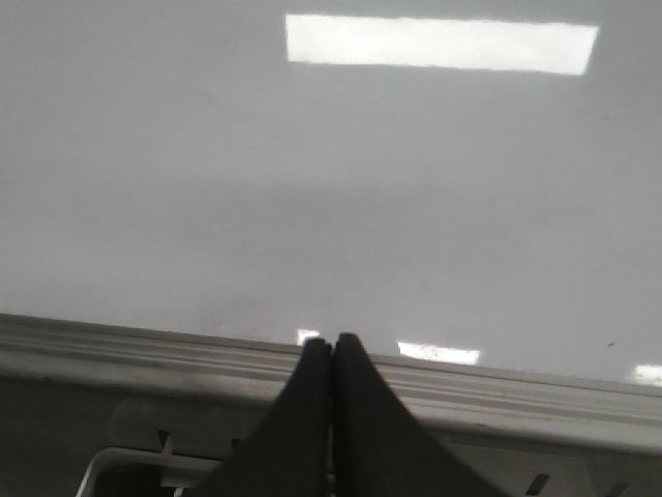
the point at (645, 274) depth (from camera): 184 mm
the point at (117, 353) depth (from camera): 168 mm
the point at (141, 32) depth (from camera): 186 mm
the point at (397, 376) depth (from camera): 163 mm
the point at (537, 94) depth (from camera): 184 mm
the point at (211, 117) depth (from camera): 185 mm
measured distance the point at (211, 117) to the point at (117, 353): 88 mm
